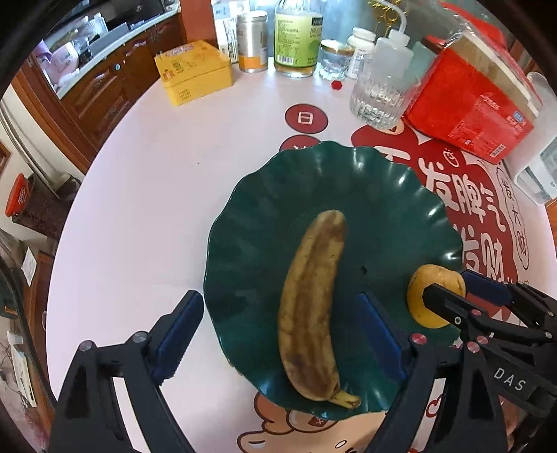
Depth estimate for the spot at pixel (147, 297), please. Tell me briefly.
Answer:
Maybe 16.4 centimetres.
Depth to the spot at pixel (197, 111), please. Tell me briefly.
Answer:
About 24.6 centimetres from the camera.
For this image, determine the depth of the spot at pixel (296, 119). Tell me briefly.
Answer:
About 24.1 centimetres.
